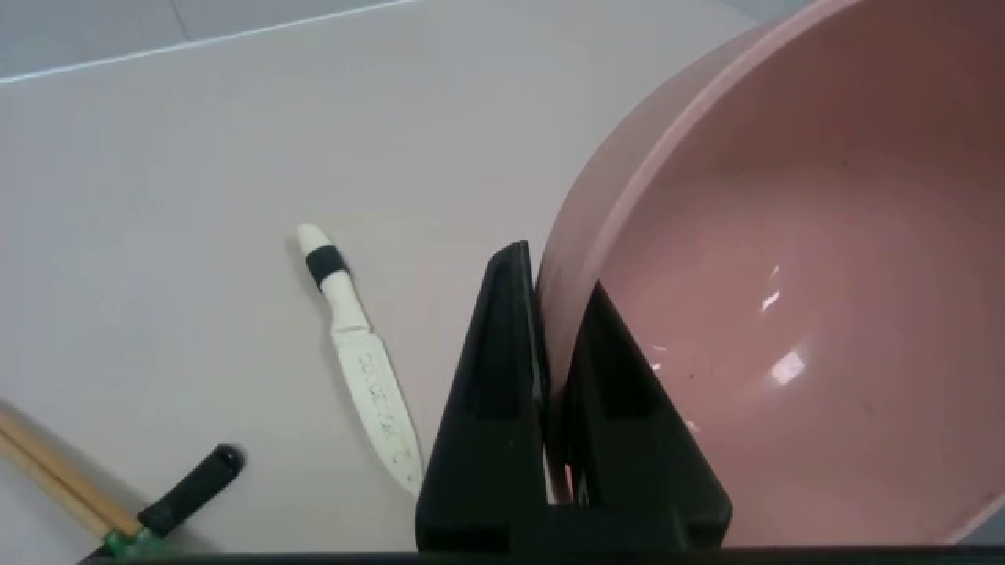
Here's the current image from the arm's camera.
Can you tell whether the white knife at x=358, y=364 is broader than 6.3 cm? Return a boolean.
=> false
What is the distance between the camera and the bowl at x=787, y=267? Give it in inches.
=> around 5.8 in
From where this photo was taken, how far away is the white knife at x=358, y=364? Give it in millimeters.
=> around 292 mm
